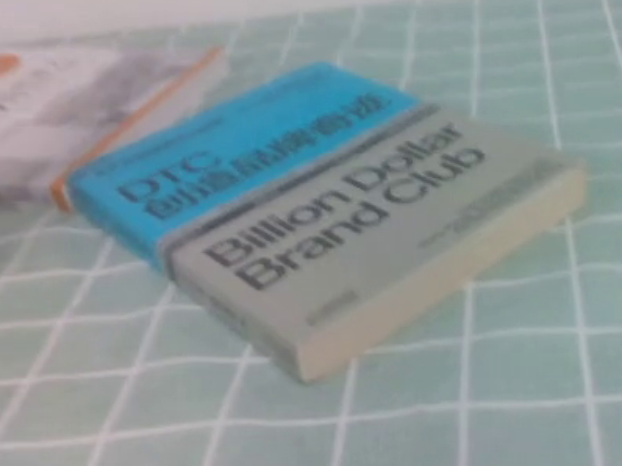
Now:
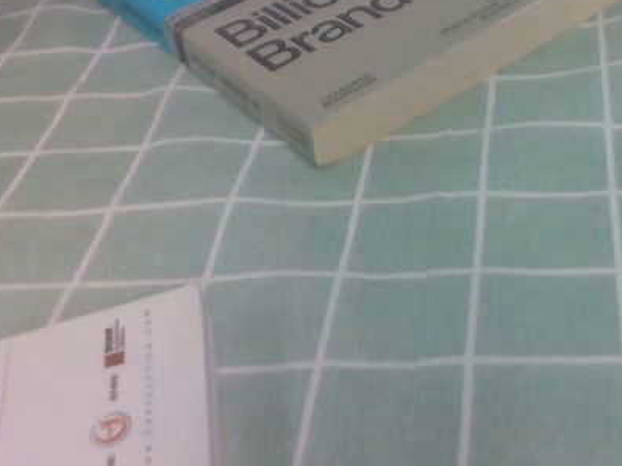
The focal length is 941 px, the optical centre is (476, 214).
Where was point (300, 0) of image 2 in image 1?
[285, 218]
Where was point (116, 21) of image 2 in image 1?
[108, 241]
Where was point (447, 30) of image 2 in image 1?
[425, 243]
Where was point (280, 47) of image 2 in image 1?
[266, 266]
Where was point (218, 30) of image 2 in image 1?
[207, 251]
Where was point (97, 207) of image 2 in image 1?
[89, 434]
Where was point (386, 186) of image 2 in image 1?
[370, 402]
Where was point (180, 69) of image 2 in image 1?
[169, 288]
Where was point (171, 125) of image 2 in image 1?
[161, 347]
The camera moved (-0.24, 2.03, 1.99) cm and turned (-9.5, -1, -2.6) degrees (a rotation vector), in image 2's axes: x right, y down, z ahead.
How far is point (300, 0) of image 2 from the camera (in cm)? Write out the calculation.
Match in image 1: (285, 218)
Lens distortion: small
With the camera's turn undone = (285, 218) rotated by (9.5, 1, 2.6) degrees = (303, 52)
Shift in y = 52 - 0 = 52 px
Pixels from centre = 52 - 214 = -162 px
Depth = (focal length × move down - pixels from centre × move ahead) / shift = (941 × 2.03 - (-162) × 1.99) / 52 = (1910.23 - (-322.38)) / 52 = 2232.61 / 52 = 42.9 cm
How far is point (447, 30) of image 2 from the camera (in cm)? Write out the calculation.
Match in image 1: (425, 243)
Lens distortion: small
With the camera's turn undone = (425, 243) rotated by (9.5, 1, 2.6) degrees = (443, 84)
Shift in y = 84 - 30 = 54 px
Pixels from centre = 84 - 214 = -130 px
Depth = (focal length × move down - pixels from centre × move ahead) / shift = (941 × 2.03 - (-130) × 1.99) / 54 = (1910.23 - (-258.7)) / 54 = 2168.93 / 54 = 40.2 cm
